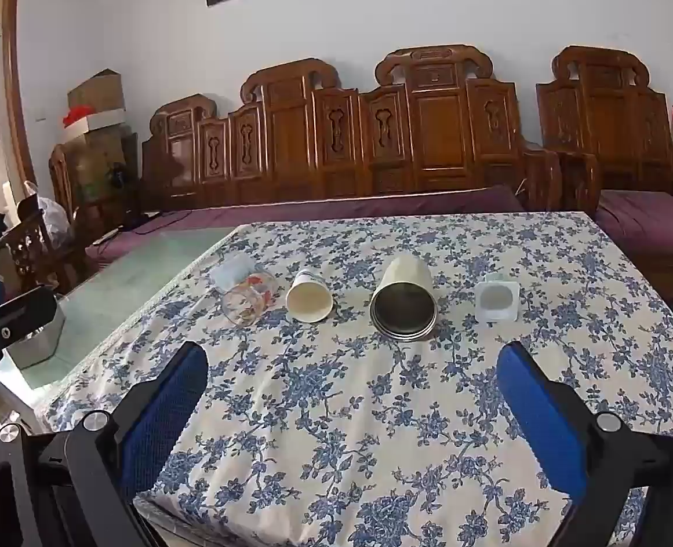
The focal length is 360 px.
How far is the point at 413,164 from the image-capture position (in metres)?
1.474

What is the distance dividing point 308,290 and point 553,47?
60.30 inches

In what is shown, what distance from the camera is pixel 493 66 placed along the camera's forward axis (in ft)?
4.146

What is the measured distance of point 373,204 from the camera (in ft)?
4.596

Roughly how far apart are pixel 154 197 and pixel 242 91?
0.871m

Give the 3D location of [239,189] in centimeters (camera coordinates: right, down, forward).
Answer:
(-50.5, -43.1, 177.2)

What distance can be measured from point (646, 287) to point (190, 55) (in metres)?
2.221

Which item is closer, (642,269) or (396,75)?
(642,269)

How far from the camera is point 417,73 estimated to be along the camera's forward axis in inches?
53.38

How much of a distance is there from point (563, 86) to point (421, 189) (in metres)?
0.822

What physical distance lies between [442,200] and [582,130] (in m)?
0.731

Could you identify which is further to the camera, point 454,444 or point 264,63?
point 264,63

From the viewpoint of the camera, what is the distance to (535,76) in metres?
1.218

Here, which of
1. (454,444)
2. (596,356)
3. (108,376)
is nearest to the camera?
(454,444)

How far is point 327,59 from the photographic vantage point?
147.3cm

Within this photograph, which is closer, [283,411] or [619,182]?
[283,411]

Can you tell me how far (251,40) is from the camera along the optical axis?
4.982ft

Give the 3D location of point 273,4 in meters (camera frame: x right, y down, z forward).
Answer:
(-0.334, -1.335, 1.397)

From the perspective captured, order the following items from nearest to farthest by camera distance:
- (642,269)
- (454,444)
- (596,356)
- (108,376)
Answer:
(454,444)
(596,356)
(108,376)
(642,269)

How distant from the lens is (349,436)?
0.356 m

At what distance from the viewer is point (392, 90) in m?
1.419

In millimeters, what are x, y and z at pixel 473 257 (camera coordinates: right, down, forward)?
(269, -29, 664)

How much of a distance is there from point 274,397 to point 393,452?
16.6 centimetres
